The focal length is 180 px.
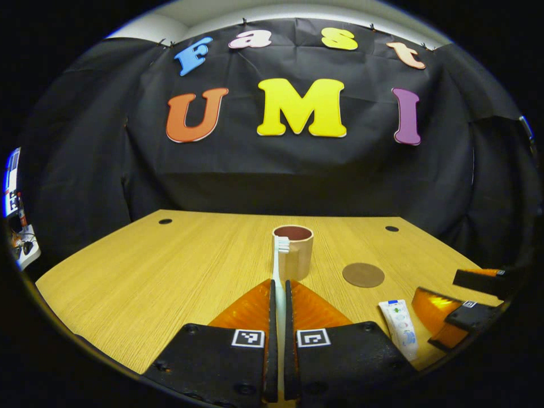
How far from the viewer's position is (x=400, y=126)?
20.69 inches

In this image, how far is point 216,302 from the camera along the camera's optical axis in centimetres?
23.8

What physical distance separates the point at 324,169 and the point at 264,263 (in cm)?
44.0

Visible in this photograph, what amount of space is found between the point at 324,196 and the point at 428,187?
1.617 ft

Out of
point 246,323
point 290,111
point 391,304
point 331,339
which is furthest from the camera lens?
point 290,111

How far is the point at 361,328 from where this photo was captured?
2.28 inches

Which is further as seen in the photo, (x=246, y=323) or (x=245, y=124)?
(x=245, y=124)

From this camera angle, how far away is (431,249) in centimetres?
34.6

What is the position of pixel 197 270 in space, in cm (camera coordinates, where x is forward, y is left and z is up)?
(31.7, 15.0, -14.9)

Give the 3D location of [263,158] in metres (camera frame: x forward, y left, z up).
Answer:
(0.647, 0.031, 0.191)

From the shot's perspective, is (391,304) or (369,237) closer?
(391,304)

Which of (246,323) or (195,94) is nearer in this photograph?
(246,323)

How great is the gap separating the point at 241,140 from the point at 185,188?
0.323 meters

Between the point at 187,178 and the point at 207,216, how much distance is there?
0.659 ft

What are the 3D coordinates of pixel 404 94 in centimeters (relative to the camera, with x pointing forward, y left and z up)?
(47.2, -55.0, 53.7)

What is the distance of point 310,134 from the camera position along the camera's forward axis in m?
0.619

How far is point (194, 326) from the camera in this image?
64mm

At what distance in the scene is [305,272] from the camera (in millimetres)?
304

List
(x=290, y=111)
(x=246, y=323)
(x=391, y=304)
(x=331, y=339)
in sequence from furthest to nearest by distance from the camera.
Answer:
(x=290, y=111)
(x=391, y=304)
(x=246, y=323)
(x=331, y=339)

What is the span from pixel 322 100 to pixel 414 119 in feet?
1.336

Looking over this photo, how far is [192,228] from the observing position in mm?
532

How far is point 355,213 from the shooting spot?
0.665 m

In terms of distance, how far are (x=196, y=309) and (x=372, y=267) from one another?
1.137 ft
